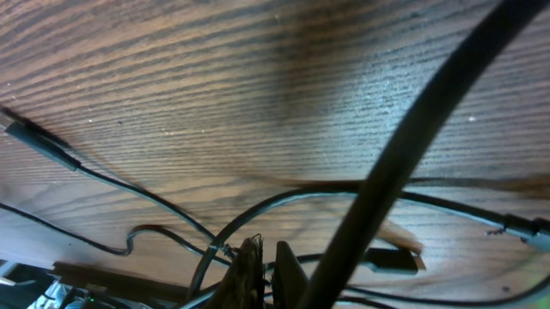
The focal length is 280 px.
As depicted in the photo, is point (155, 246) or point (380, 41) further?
point (155, 246)

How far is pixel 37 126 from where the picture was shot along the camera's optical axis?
0.501 ft

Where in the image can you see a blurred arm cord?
[430, 129]

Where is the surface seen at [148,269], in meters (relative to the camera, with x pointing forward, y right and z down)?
(0.318, -0.143, 0.133)

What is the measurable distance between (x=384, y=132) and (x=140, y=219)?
19.1 cm

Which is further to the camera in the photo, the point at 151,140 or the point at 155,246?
the point at 155,246

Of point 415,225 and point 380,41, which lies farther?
point 415,225

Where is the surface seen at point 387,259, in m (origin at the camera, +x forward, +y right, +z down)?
(0.140, 0.058, 0.054)

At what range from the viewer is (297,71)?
0.09 m

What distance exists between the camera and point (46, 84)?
0.12m

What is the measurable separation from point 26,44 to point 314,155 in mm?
121

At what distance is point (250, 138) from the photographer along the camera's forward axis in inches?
4.47

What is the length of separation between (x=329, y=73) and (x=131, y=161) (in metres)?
0.12

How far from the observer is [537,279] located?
131 millimetres

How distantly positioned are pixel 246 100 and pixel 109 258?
339 millimetres

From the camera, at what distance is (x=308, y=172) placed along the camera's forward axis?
0.391 feet

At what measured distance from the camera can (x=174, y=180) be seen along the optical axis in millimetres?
155

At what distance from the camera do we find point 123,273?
0.37 metres
